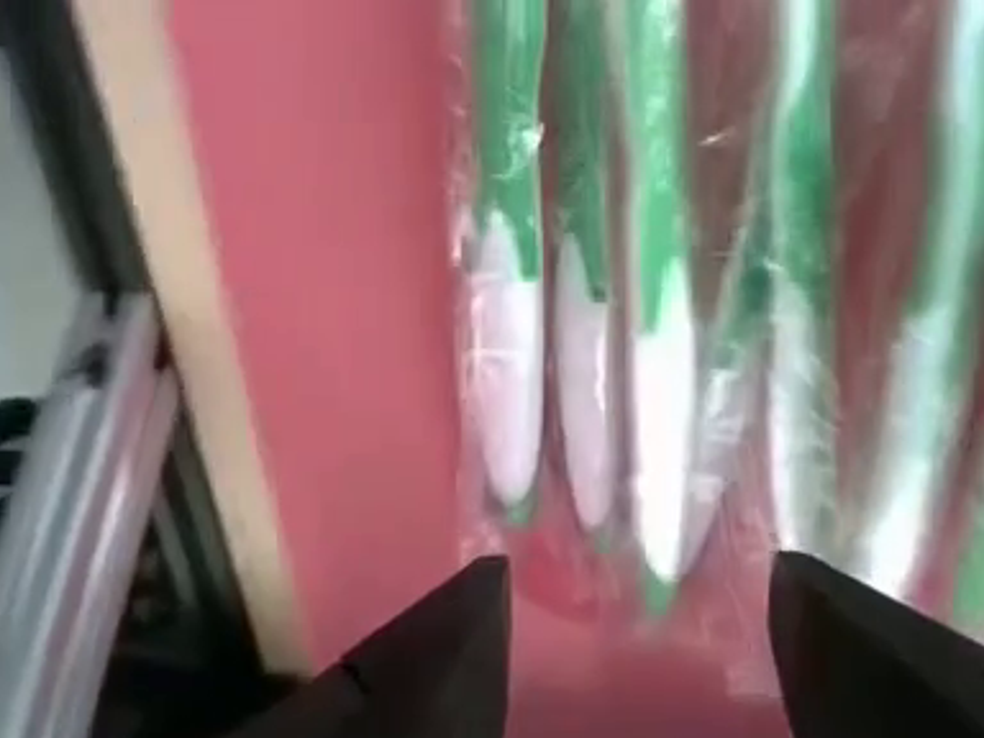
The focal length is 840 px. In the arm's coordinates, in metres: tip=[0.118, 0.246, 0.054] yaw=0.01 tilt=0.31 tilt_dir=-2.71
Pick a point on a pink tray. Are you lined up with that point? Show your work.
Pink tray: at (316, 336)
Where the gripper would land: (717, 428)
Offset right in the picture ≈ -0.085 m
Offset up in the picture ≈ 0.008 m
Picture right, in the arm's axes = (cos(yaw), sin(yaw)) = (cos(0.01), sin(0.01)) = (1.000, 0.010)
Picture up, in the arm's axes = (-sin(yaw), cos(yaw)) = (-0.010, 1.000)
Move = offset right × picture right + offset up × picture up = -0.085 × (1.000, 0.010) + 0.008 × (-0.010, 1.000) = (-0.085, 0.007) m
Goal = tip + move = (0.118, 0.246) + (-0.085, 0.007) = (0.033, 0.253) m
Distance to move = √((-0.085)² + 0.007²) = 0.085 m
Lined up (within 0.02 m)? 0.085 ≥ 0.02, so no
